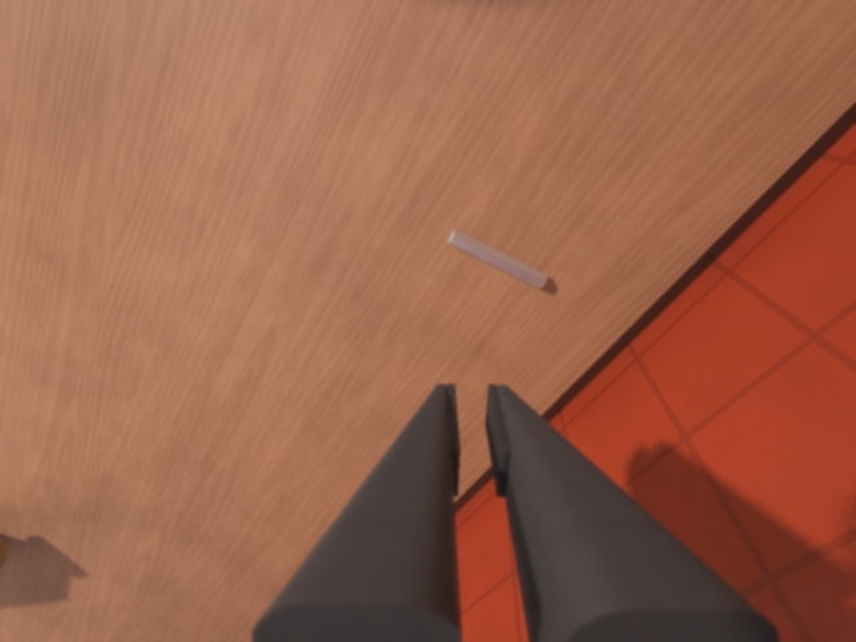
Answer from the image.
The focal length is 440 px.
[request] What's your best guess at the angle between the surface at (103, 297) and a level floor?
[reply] Around 0 deg
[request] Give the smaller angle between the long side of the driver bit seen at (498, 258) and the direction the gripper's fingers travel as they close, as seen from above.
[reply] Around 26 deg
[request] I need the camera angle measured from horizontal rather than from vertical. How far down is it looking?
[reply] Around 61 deg
